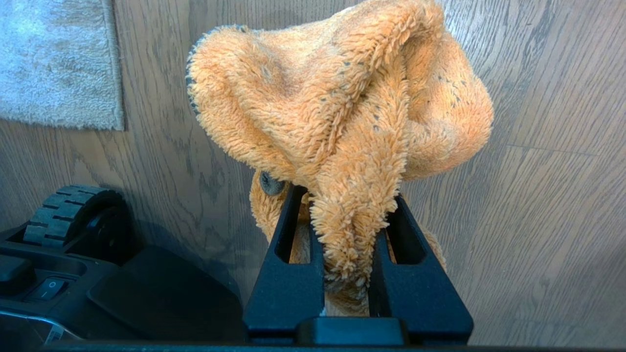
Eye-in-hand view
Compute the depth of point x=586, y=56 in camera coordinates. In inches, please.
15.0in
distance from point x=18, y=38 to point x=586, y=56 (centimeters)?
71.1cm
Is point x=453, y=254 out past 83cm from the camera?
No
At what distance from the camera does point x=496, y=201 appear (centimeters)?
46.8cm
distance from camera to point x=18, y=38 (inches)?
15.5in
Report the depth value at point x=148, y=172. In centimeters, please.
48.1cm
